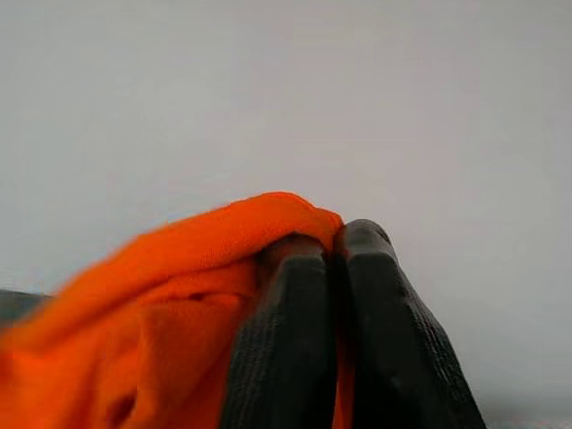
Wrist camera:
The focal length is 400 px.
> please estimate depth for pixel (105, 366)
86 millimetres
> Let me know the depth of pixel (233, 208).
93 millimetres
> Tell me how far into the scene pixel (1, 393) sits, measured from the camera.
100 millimetres
